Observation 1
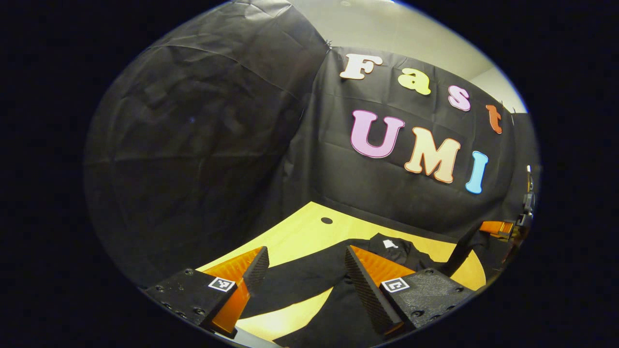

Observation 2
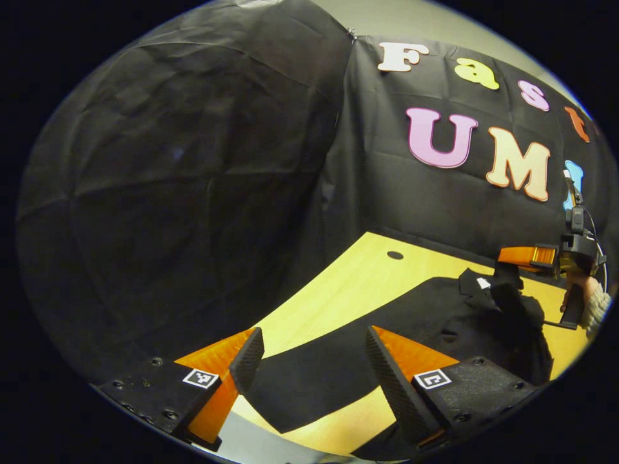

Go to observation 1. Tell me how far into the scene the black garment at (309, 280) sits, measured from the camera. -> 11.3 inches
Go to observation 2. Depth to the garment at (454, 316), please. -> 11.2 inches
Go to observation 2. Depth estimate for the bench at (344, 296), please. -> 14.7 inches
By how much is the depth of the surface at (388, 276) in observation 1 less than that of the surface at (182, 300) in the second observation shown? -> 13.5 inches
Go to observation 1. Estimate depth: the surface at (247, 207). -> 29.7 inches
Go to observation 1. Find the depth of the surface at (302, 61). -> 27.3 inches
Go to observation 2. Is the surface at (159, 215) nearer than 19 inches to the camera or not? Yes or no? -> yes
